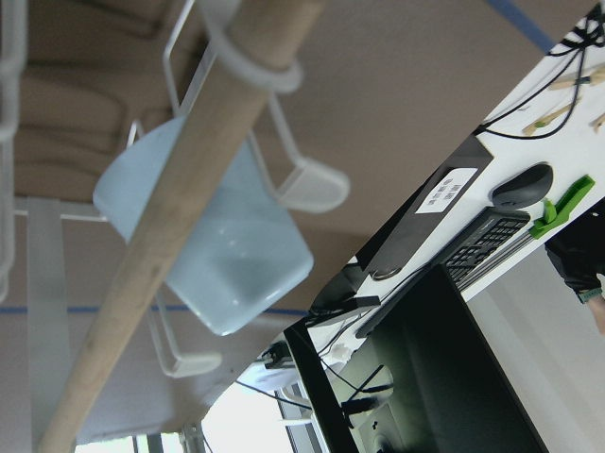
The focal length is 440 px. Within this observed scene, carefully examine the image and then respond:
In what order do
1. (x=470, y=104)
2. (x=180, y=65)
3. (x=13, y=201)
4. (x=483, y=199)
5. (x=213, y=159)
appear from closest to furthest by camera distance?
(x=213, y=159) < (x=180, y=65) < (x=13, y=201) < (x=470, y=104) < (x=483, y=199)

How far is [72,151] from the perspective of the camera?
28.4cm

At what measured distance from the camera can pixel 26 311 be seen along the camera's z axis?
15.49 inches

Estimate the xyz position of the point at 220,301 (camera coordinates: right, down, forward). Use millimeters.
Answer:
(-33, 30, 173)

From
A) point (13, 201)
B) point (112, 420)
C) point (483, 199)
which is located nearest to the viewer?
point (13, 201)

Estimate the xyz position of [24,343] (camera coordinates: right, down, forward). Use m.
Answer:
(-0.276, 0.118, 0.430)

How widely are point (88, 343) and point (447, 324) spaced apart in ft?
1.546

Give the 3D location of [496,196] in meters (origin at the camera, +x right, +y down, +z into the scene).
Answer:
(0.325, -0.048, 0.735)

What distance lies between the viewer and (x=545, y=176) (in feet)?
2.345

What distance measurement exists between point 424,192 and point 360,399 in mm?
364

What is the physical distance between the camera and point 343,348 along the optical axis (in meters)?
1.081

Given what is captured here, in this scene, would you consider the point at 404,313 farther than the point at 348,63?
Yes

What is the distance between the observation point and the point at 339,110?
0.338 metres

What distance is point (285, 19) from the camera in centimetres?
7.8

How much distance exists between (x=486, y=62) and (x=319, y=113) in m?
0.144

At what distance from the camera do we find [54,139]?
0.893 feet

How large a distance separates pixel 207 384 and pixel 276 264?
1.906ft

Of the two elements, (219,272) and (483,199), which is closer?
(219,272)

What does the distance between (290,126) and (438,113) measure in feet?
0.450

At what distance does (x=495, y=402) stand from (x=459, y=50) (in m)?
0.365

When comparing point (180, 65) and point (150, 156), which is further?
point (180, 65)

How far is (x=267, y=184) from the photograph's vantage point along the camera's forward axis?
0.520ft

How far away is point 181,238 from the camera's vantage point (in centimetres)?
11.5
